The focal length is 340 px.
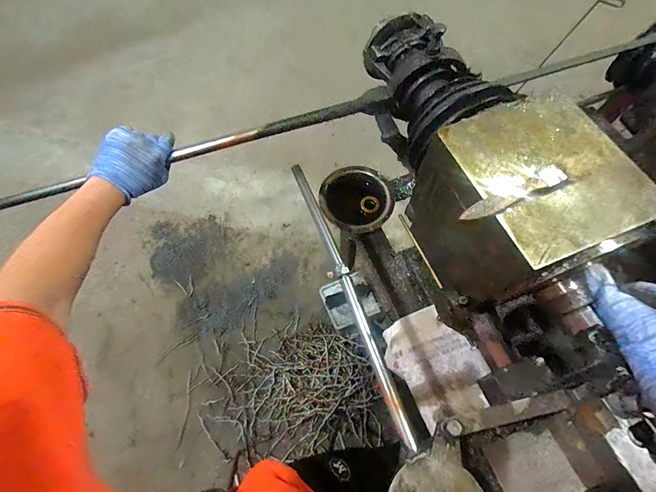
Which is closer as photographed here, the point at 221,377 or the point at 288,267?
the point at 221,377

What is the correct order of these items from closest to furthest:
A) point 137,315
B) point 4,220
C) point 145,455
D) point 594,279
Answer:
point 594,279, point 4,220, point 145,455, point 137,315

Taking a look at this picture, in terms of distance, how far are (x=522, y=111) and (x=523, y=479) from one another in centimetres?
38.4

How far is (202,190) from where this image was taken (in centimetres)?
151.4

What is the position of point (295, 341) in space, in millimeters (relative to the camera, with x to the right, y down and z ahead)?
(-121, 352, 1264)

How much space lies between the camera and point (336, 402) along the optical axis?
1.15 metres

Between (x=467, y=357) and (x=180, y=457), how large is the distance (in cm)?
108.1

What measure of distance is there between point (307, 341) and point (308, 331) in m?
0.04

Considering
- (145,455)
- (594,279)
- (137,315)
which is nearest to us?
(594,279)

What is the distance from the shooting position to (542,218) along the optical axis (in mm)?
320

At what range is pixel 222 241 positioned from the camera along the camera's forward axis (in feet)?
4.75

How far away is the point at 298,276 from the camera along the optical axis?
1382 mm

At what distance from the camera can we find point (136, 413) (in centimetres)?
119.2

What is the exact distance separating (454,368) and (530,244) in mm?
291

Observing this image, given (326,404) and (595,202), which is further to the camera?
(326,404)

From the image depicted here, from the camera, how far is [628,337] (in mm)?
266

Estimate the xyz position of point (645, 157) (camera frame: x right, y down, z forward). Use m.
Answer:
(0.424, -0.119, 0.463)

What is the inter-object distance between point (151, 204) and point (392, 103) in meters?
1.22

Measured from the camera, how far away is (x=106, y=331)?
1271 mm

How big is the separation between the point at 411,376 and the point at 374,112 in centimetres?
42.3

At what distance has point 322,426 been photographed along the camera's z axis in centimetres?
114.5

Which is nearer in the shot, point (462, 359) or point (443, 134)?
point (443, 134)

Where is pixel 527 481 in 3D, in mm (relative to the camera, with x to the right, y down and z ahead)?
(202, 239, 358)
